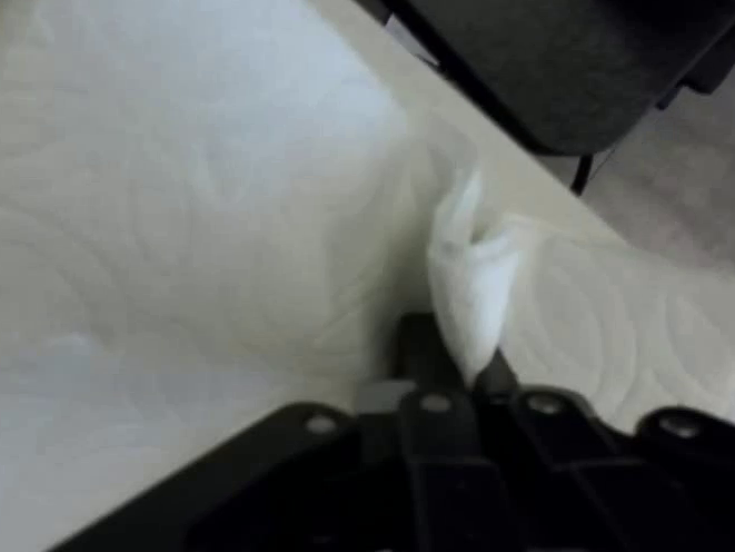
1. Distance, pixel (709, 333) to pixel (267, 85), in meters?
0.109 m
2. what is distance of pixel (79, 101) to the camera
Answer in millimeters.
157 mm
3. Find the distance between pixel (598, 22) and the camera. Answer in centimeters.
23.0 cm
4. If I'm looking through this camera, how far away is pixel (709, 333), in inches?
7.2 in
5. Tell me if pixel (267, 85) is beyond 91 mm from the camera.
yes
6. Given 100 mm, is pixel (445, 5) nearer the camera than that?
no
